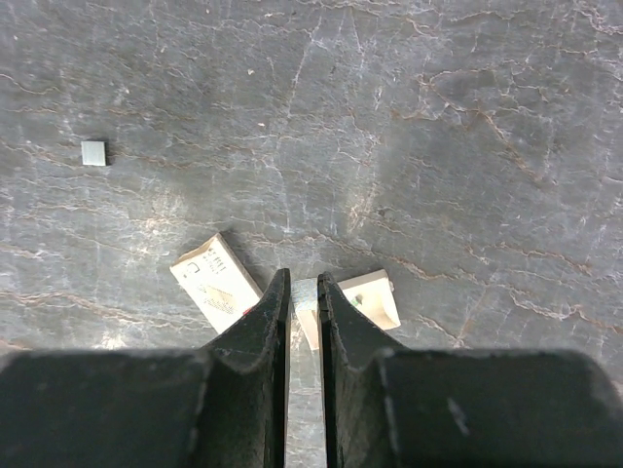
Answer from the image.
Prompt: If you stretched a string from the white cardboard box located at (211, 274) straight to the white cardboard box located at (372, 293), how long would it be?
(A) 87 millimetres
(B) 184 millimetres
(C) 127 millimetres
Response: A

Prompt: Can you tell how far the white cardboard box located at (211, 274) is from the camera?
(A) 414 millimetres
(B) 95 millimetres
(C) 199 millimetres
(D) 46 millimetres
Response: C

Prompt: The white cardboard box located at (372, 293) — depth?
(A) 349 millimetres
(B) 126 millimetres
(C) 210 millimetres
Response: C

